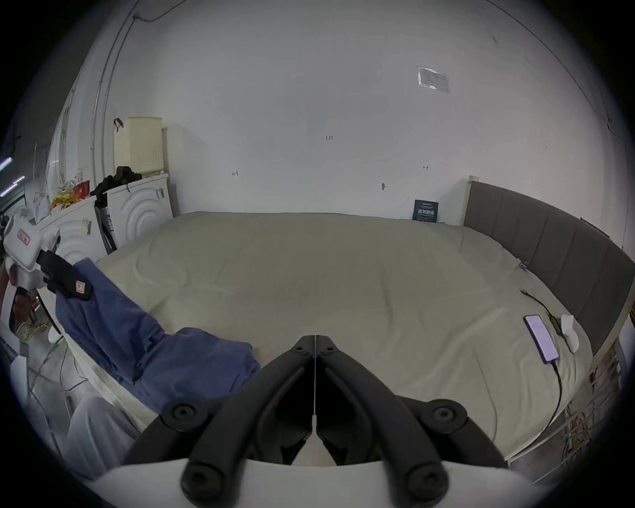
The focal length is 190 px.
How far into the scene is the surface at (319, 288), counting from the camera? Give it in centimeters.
45.0
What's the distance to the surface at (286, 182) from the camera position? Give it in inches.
44.7
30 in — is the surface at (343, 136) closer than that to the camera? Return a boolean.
False
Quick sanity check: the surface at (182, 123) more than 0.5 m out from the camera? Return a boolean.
True
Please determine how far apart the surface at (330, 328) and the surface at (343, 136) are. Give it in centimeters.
106.1
